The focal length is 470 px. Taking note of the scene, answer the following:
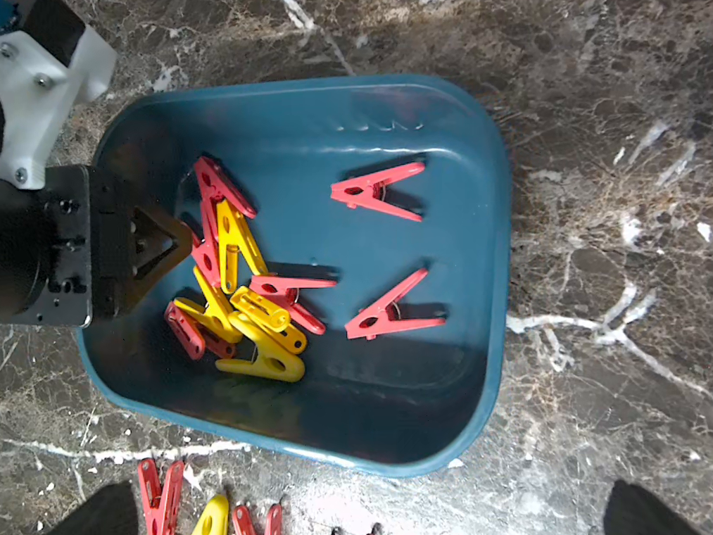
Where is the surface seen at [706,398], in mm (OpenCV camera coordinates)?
(161, 56, 218)

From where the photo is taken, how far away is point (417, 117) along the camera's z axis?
0.786ft

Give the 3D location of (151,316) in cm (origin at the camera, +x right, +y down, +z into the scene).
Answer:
(-13.6, 2.9, 32.2)

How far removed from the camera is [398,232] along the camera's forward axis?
27.4 centimetres

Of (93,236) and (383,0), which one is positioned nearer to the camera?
(93,236)

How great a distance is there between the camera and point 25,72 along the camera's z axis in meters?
0.216

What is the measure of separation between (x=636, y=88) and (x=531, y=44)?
0.188 feet

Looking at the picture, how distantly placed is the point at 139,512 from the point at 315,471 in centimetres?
14.8

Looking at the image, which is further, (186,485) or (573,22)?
(186,485)

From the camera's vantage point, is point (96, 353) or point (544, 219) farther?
point (96, 353)

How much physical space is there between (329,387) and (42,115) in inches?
7.70

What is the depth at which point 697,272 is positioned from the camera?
0.219m

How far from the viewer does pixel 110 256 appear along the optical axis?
21.5 cm

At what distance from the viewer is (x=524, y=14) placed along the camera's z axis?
0.250m

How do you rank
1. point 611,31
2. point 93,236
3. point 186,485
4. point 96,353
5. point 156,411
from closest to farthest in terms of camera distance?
point 93,236 → point 611,31 → point 156,411 → point 96,353 → point 186,485

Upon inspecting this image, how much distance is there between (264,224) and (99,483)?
0.226 m

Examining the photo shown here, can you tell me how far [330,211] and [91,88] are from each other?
140 mm

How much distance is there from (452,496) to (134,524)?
20.3 centimetres

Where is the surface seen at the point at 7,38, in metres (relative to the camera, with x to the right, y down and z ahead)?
(-0.154, -0.095, 0.207)

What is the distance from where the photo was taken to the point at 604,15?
234 mm

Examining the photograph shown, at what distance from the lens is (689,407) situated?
0.725ft

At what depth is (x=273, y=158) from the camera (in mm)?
307

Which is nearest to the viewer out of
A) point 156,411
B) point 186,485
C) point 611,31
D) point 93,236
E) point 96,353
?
point 93,236
